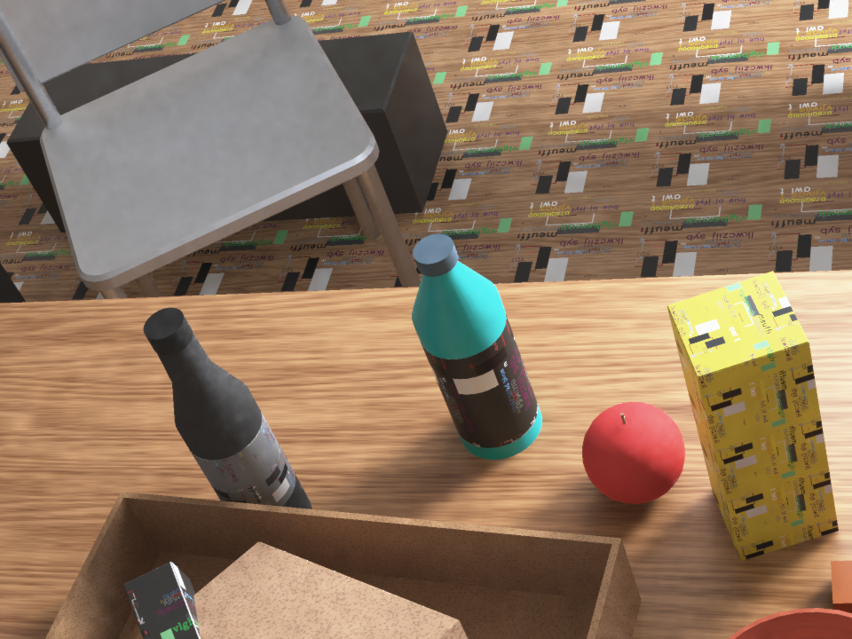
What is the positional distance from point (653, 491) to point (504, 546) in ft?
0.388

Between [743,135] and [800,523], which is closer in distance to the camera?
[800,523]

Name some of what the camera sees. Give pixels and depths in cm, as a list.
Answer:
- bottle [473, 353]: 112.9 cm

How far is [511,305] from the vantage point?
1326 millimetres

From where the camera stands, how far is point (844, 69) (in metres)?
2.632

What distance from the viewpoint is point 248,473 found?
115.1 cm

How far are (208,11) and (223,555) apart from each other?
2.306m

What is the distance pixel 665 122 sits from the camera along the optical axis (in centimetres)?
266.8

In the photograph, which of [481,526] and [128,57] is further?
[128,57]

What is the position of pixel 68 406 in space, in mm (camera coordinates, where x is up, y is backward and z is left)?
(-78, -1396, 321)

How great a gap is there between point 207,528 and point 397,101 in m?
1.487

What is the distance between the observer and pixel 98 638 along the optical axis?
1.169 m

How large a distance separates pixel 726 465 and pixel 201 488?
0.467 metres

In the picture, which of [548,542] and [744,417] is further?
[548,542]

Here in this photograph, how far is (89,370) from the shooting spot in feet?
4.663

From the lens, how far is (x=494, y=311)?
112.4cm

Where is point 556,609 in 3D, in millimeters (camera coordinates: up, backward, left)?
(-206, -1100, -93)

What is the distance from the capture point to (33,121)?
2.791m
